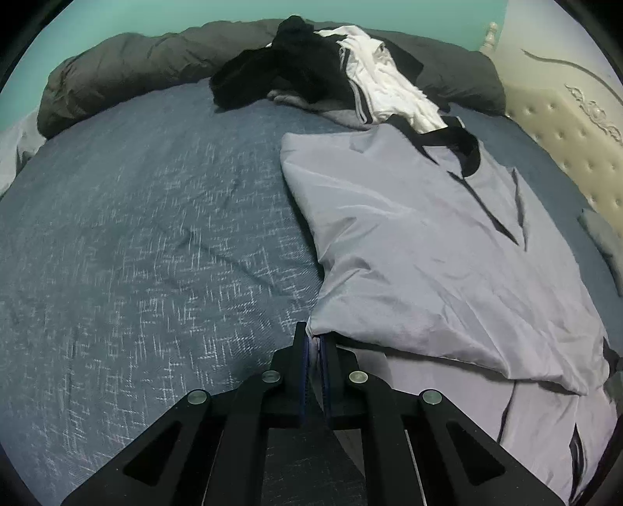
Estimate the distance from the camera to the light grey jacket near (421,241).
around 18 cm

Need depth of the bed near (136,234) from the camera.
around 18 cm

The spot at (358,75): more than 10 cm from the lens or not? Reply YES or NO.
YES

